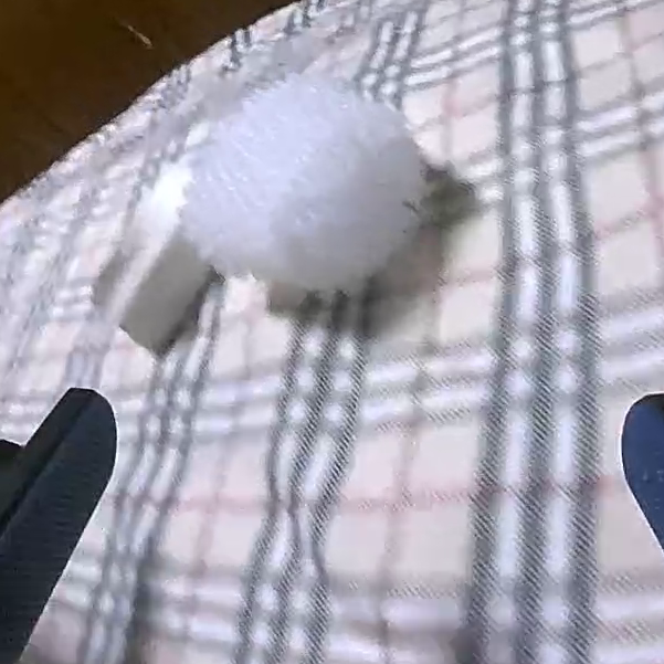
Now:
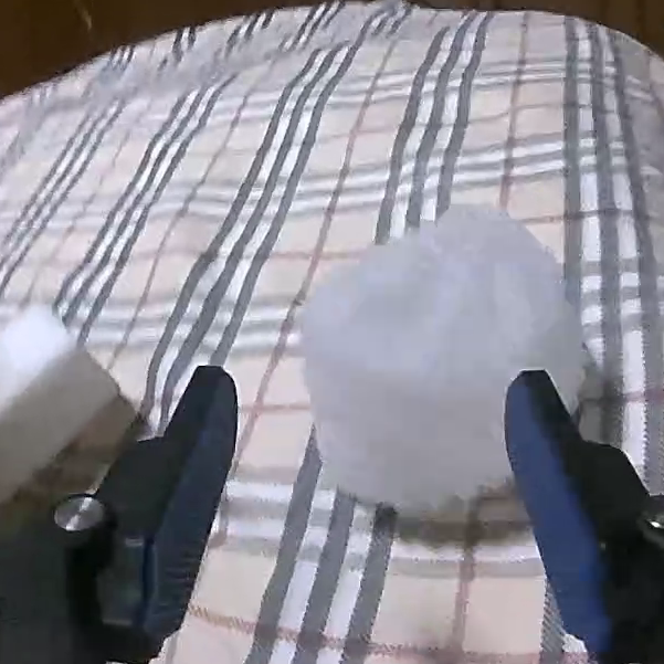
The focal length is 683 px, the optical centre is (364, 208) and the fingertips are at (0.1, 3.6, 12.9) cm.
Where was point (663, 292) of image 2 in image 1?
out of view
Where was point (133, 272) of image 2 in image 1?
[228, 342]
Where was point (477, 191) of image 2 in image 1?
[614, 165]
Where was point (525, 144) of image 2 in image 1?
[655, 90]
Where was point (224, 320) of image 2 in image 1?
[343, 389]
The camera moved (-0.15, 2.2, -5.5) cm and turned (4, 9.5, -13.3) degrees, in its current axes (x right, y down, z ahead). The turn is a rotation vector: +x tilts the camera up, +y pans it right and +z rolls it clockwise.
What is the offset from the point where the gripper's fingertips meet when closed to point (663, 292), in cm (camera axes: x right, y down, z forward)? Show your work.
Match in image 1: out of view, so can't triangulate
Depth ≈ 20.6 cm
Right of the camera ≈ 9.7 cm
Down from the camera ≈ 2.7 cm
Offset = (right, down, depth) − fingertips = (9.7, 2.7, 20.6) − (0.1, 3.6, 12.9) = (9.6, -0.9, 7.7) cm
Between the fingers? no
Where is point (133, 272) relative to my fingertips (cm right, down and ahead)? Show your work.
Match in image 1: (228, 342)
Lens distortion: small
Without the rotation = (228, 342) rotated by (-4, -9.5, 13.3) degrees = (67, 349)
Disparity in y = 349 − 272 = 77 px
Pixels from centre = 349 − 208 = 141 px
Depth = (focal length × move down − pixels from centre × move ahead) / disparity = (683 × 2.2 − 141 × (-5.5)) / 77 = (1502.6 − (-775.5)) / 77 = 2278.1 / 77 = 29.6 cm
Right of the camera ≈ -10.5 cm
Down from the camera ≈ 2.9 cm
Offset = (right, down, depth) − fingertips = (-10.5, 2.9, 29.6) − (0.1, 3.6, 12.9) = (-10.6, -0.7, 16.7) cm
Between the fingers? no
